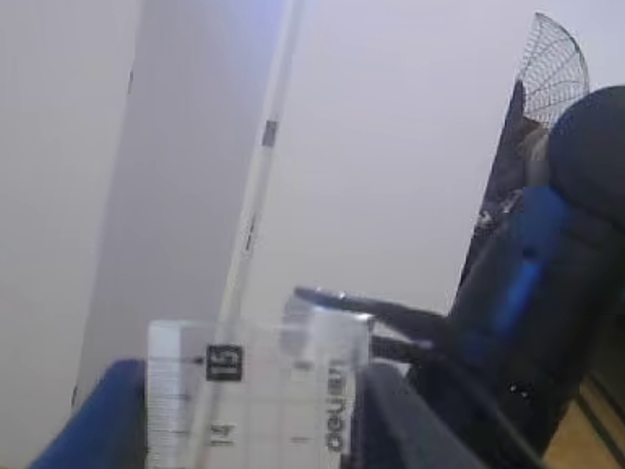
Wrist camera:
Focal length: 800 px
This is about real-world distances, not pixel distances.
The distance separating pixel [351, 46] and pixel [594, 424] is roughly 7.6 ft.
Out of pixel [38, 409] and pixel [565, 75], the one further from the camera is pixel [565, 75].
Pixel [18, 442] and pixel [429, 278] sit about 3.2 ft from each other.
